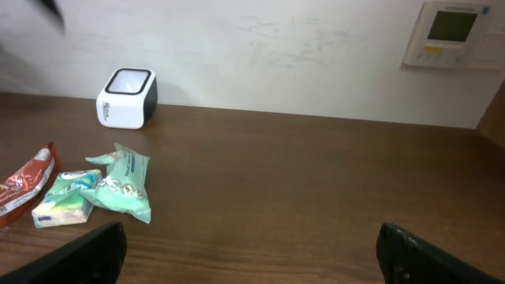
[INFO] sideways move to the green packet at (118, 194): 6.1 inches left
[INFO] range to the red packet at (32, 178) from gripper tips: 13.9 inches
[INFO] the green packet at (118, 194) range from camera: 11.7 inches
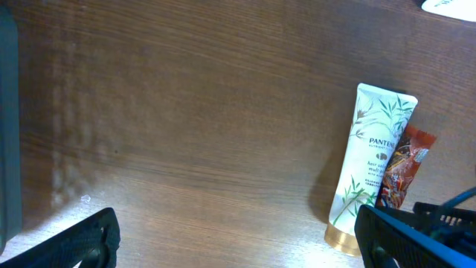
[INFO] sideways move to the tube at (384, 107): 7.1 inches right
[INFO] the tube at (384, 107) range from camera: 11.7 inches
